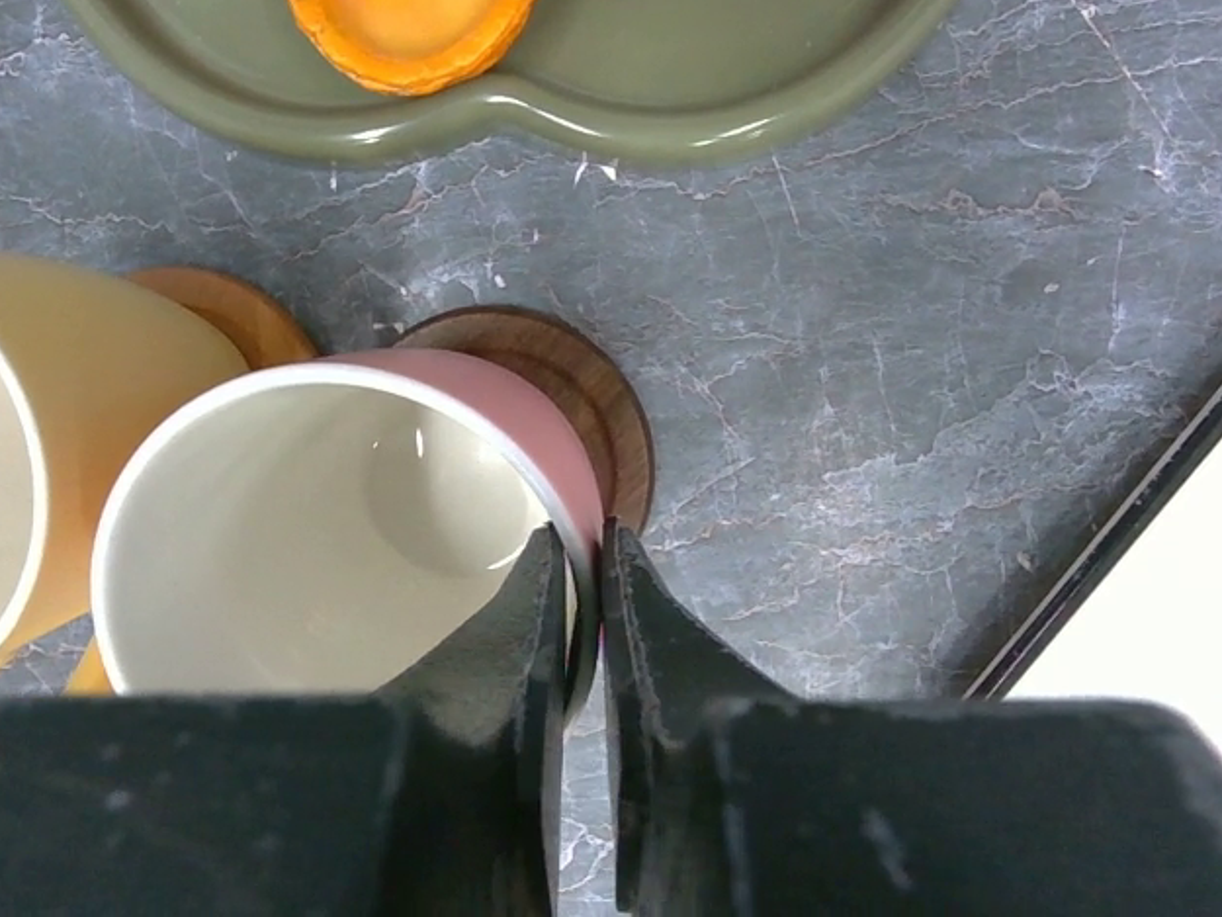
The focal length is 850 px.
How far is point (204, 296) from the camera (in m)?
0.23
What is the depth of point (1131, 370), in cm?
22.3
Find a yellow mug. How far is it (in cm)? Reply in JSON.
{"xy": [79, 358], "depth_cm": 15.2}
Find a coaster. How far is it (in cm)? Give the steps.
Position in the image: (528, 341)
Edges: (453, 310), (654, 471)
Span in the image = √((654 − 453)² + (471 − 310)²) = 258 px
Physical span ≈ 7.1 cm
Distance = focal length × physical span / span in the image = 850 × 7.1 / 258 = 23.4 cm
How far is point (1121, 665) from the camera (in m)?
0.23
